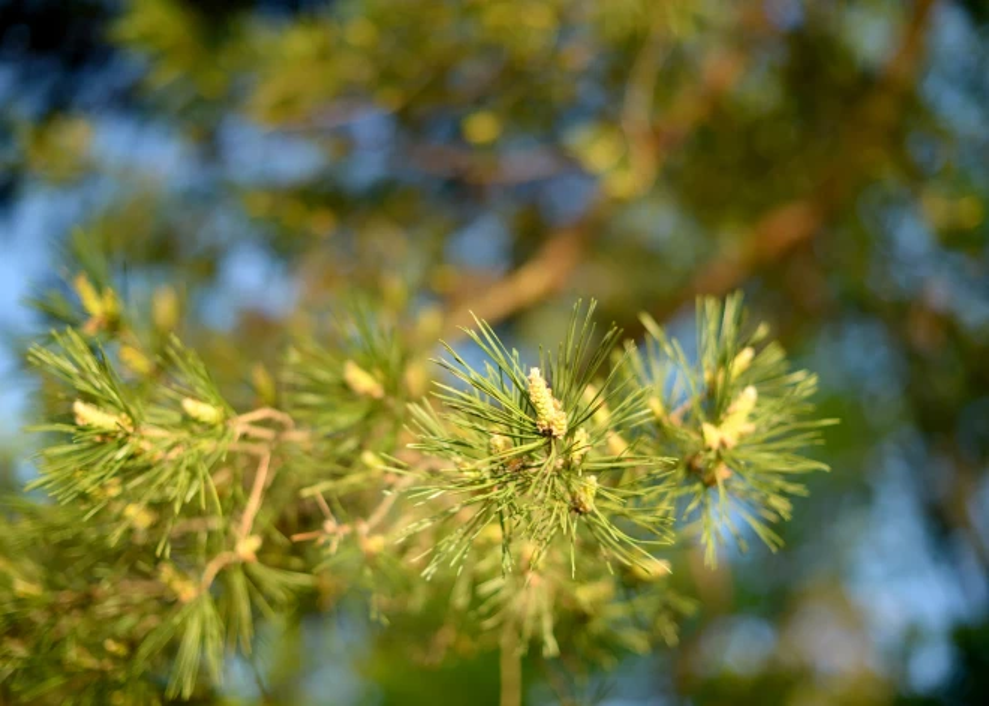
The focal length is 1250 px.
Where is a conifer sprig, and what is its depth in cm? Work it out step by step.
Pixel: (538, 453)
Endpoints: (412, 408), (667, 507)
Size in pixels = sqrt((667 - 412)**2 + (507 - 408)**2) = 274 px
Real size ~ 9.3 cm
Depth = focal length * real size / size in pixels = 1250 * 9.3 / 274 = 42.4 cm
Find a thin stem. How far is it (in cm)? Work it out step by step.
Pixel: (255, 495)
Endpoints: (243, 535), (268, 451)
Size in pixels = sqrt((268 - 243)**2 + (535 - 451)**2) = 88 px
Real size ~ 3.4 cm
Depth = focal length * real size / size in pixels = 1250 * 3.4 / 88 = 48.3 cm
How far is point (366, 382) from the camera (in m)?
0.526
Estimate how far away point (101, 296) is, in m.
0.528
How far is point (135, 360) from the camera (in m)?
0.525
